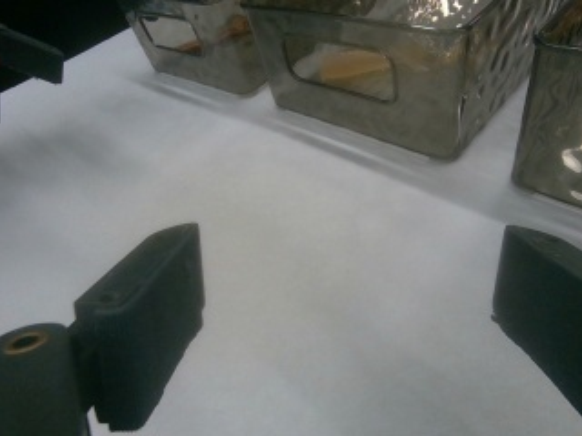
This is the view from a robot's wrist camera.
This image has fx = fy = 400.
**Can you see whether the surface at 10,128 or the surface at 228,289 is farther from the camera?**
the surface at 10,128

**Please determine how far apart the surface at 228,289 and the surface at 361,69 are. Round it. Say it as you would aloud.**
nineteen centimetres

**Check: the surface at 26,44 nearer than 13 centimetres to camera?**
nope

